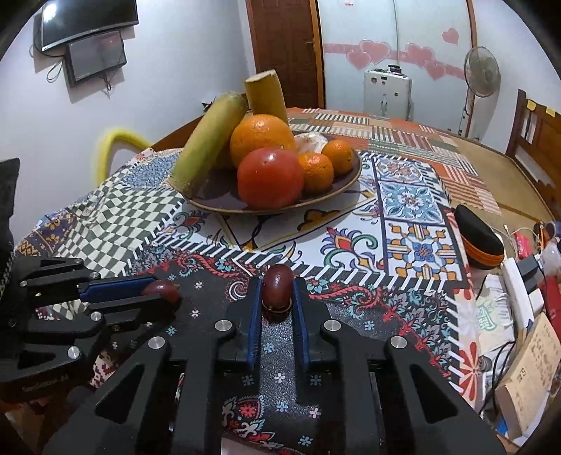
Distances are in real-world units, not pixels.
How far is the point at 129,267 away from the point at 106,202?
0.15 m

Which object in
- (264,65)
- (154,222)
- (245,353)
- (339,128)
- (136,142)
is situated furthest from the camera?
(264,65)

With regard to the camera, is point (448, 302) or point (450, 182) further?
point (450, 182)

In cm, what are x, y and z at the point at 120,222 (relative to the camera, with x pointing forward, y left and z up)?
(22.1, 19.1, 1.3)

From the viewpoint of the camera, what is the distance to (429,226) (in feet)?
0.52

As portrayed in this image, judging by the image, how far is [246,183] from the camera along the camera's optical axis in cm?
14.7

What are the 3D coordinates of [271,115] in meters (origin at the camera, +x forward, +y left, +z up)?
(0.183, 0.002, 0.110)

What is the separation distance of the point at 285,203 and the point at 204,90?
2.09 m

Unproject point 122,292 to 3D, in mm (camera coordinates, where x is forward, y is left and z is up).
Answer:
(113, 99, -39)

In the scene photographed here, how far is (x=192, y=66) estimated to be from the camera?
4.573 ft

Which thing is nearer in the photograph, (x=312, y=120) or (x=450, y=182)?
(x=450, y=182)

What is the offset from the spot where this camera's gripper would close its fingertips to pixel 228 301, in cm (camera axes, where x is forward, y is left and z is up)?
(0.2, 3.0, -0.7)

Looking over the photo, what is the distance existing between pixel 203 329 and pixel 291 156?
12.8 cm

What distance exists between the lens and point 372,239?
0.519 ft

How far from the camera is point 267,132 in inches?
6.65

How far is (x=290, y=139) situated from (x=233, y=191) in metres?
0.08

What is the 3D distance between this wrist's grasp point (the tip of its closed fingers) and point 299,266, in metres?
0.03

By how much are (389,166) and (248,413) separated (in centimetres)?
28.5

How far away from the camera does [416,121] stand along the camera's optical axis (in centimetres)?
149.6

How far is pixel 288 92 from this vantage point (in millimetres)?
2317

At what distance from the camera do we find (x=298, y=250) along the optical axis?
160 millimetres

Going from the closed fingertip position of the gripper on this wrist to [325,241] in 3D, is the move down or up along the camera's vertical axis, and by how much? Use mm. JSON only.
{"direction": "up", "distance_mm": 29}

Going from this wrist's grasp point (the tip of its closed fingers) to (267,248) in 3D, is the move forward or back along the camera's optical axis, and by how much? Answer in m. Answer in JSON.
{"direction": "forward", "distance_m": 0.032}

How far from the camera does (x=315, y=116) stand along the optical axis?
3.354ft

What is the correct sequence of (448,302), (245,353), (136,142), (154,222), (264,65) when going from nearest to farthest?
(245,353)
(448,302)
(154,222)
(136,142)
(264,65)

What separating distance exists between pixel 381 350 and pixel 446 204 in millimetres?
194

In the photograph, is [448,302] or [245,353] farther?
[448,302]
